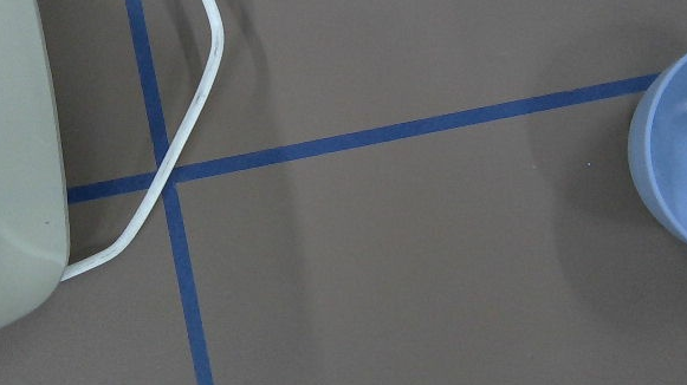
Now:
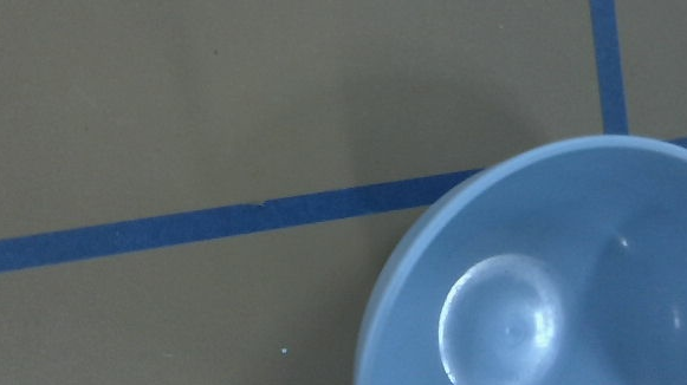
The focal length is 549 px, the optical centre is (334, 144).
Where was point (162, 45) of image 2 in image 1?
[518, 17]
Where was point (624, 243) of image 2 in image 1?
out of view
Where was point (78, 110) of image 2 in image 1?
[483, 50]
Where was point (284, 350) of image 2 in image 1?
[587, 165]
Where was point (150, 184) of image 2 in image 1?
[518, 84]
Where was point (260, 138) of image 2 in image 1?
[567, 59]
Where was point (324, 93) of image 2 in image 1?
[597, 35]
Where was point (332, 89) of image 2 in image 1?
[600, 32]
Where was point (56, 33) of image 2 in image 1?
[471, 15]
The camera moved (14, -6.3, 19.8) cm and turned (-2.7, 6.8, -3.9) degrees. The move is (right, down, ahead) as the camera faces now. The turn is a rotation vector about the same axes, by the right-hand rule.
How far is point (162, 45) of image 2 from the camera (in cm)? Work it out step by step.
In image 1: (518, 17)
Lens distortion: small
Corrected for the turn = (518, 17) rotated by (2.7, -6.8, 3.9) degrees = (458, 4)
Shift in x = 458 - 162 = 296 px
Pixels from centre = 458 - 334 = 124 px
Depth = (focal length * move right - pixels from centre * move ahead) / shift = (549 * 14 - 124 * 19.8) / 296 = (7686 - 2455.2) / 296 = 5230.8 / 296 = 17.7 cm
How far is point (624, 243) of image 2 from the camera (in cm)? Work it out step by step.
In image 1: out of view, so can't triangulate
Estimated depth: about 18.1 cm
